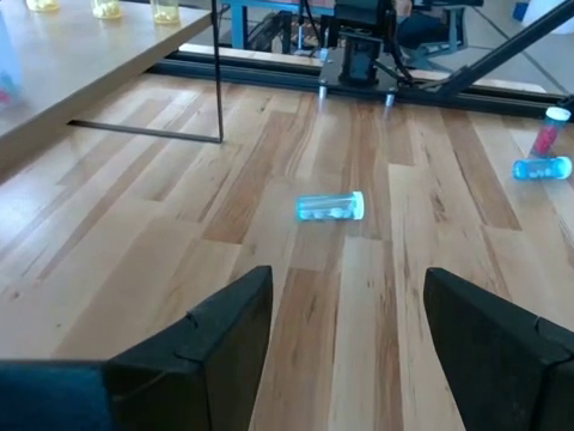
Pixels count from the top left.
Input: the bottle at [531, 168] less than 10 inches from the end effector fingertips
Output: No.
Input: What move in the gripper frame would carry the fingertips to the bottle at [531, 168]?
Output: Right: 9.4 inches, down: 1.7 inches, forward: 14.0 inches.
